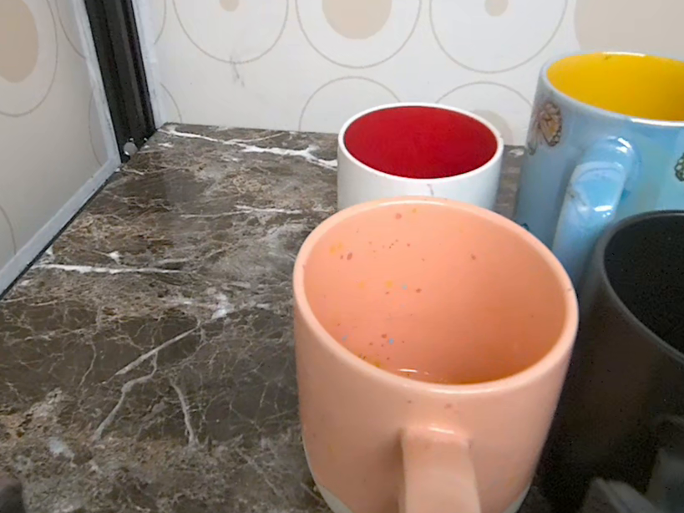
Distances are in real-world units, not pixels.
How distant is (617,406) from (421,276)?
8.1cm

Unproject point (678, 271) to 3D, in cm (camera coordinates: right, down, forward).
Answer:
(12.2, 0.4, 21.6)

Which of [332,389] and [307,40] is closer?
[332,389]

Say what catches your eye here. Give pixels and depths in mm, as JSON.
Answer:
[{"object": "peach mug", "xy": [423, 337], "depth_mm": 249}]

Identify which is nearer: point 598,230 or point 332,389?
point 332,389

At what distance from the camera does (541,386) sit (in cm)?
16.0

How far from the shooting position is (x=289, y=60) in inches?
19.01

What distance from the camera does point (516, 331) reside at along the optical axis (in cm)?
21.1

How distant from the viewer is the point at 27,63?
15.59 inches

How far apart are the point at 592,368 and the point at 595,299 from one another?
0.02 m

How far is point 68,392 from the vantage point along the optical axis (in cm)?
26.5

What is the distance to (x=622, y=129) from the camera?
0.23 m

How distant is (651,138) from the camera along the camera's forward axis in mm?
224

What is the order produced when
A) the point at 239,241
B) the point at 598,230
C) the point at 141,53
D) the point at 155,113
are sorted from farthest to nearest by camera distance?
the point at 155,113 → the point at 141,53 → the point at 239,241 → the point at 598,230

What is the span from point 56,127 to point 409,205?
1.155 feet

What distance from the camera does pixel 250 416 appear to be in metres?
0.26

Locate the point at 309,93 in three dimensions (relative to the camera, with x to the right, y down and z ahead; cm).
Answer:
(-3.1, -14.0, 49.7)

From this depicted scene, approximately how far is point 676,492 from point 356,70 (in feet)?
1.30
